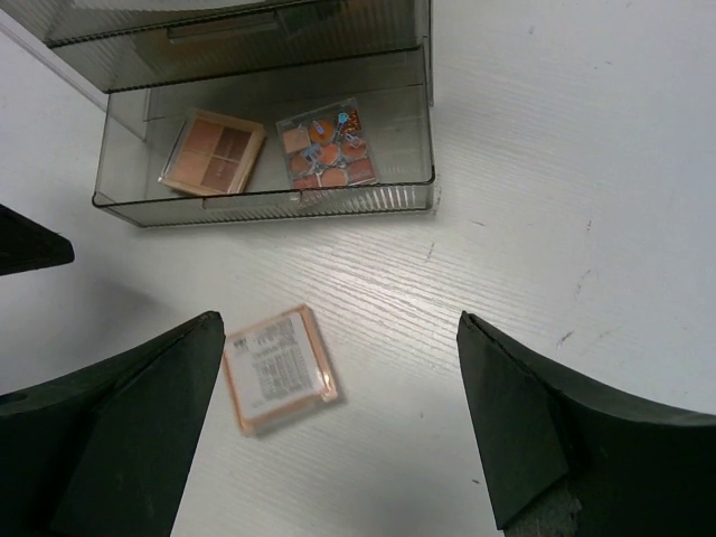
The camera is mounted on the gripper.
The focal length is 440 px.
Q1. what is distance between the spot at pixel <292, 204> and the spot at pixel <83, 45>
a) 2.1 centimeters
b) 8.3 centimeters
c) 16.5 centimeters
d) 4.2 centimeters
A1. c

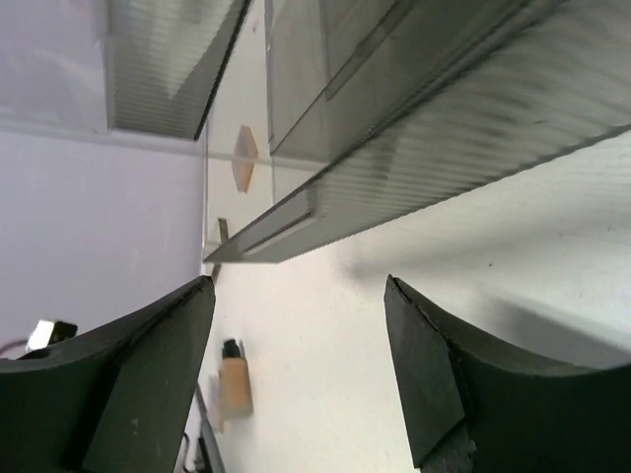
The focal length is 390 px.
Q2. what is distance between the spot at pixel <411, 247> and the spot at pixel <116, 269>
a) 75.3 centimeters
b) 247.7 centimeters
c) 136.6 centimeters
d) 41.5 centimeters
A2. a

